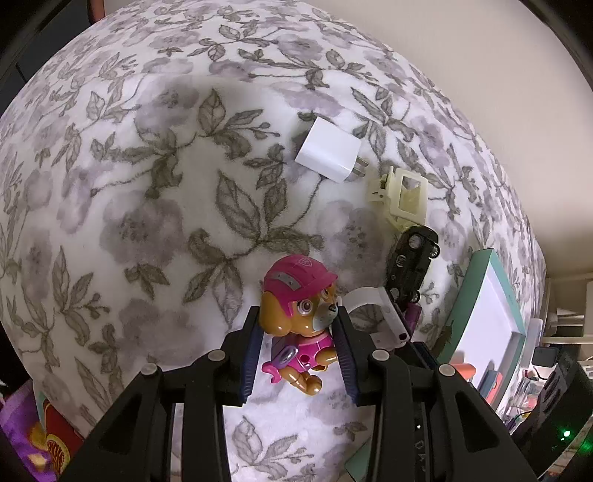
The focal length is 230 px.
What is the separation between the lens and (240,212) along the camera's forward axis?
15.7cm

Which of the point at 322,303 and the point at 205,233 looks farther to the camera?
the point at 205,233

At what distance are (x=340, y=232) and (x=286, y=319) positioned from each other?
0.10 metres

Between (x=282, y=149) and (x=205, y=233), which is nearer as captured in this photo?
(x=205, y=233)

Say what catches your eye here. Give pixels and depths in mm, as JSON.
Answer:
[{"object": "flowered bed cover", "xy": [148, 185], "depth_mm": 140}, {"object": "toy dog", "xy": [297, 319], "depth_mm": 99}]

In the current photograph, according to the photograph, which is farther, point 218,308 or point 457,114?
point 457,114

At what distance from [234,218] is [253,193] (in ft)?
0.08

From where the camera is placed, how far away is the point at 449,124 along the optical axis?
0.25 meters

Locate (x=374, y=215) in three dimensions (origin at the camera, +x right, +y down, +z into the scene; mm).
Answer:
(67, -33, 185)

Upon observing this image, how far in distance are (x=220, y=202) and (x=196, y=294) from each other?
66 mm

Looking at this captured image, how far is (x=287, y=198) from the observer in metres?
0.17

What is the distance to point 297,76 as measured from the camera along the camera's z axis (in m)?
0.19

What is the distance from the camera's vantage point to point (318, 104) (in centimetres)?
17.8

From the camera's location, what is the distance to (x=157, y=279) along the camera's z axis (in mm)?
136

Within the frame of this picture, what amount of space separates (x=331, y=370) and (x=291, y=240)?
10.5 centimetres

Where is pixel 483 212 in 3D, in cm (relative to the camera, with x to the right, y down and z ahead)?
(26.6, -6.0, 23.8)

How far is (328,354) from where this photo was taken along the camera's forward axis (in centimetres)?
10.9

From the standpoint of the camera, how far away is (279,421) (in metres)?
0.14
